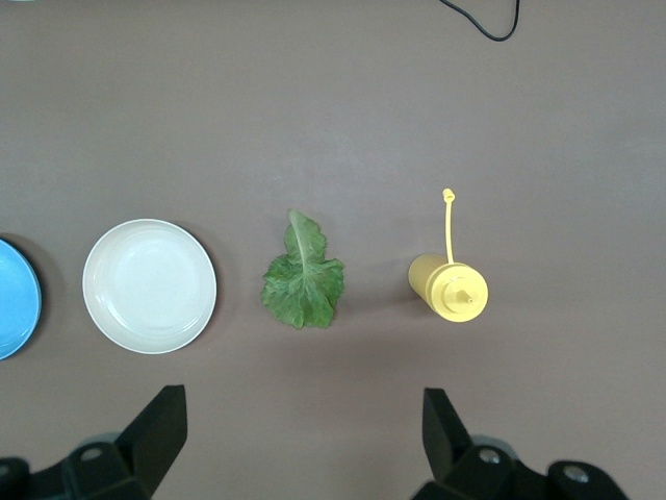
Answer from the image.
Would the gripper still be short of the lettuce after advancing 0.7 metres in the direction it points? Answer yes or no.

No

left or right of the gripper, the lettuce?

left

